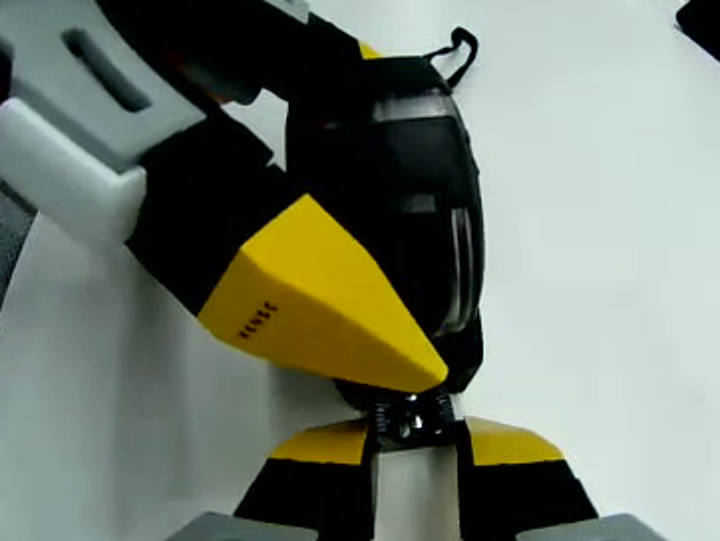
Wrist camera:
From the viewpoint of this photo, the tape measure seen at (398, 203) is 8.5 cm away.
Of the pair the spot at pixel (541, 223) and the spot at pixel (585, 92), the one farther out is the spot at pixel (585, 92).
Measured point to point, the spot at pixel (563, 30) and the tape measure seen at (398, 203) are 30.6 cm apart.
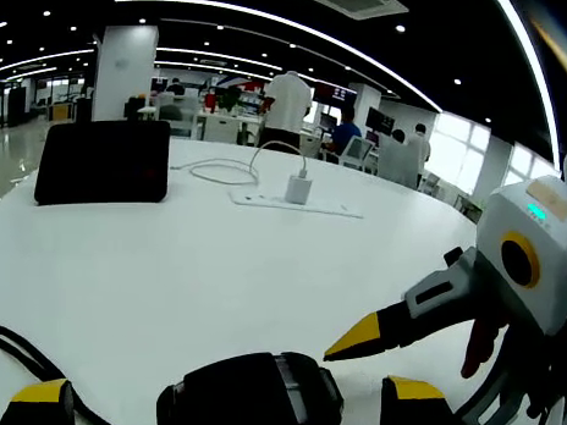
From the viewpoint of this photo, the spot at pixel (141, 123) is 37.6 cm away.
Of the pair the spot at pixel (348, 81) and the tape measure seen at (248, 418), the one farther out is the spot at pixel (348, 81).
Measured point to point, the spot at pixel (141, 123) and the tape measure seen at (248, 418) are 44.4 cm apart.
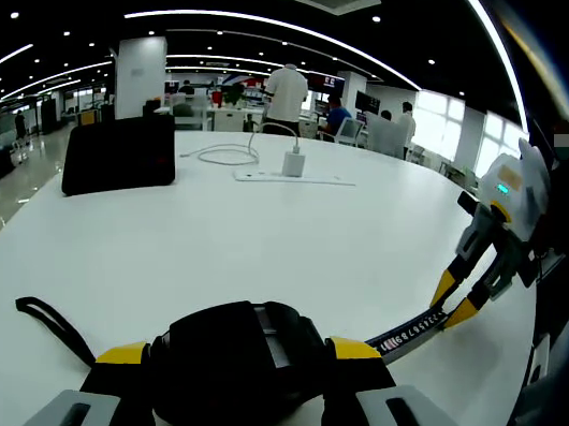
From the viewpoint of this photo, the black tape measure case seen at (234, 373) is 5.8 cm away.
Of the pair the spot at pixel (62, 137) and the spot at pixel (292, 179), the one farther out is the spot at pixel (62, 137).
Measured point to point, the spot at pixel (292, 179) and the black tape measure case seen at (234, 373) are 44.2 cm apart.
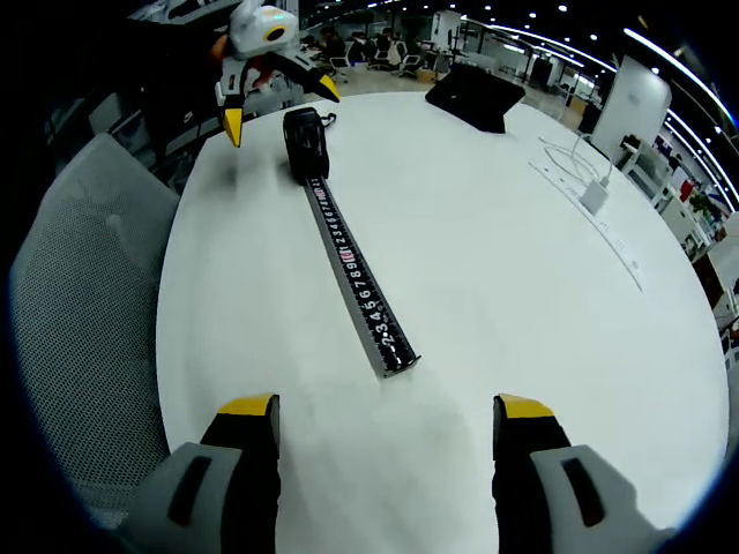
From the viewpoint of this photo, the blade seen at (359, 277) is 18.8 cm away.
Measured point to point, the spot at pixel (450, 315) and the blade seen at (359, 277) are 7.8 cm apart.
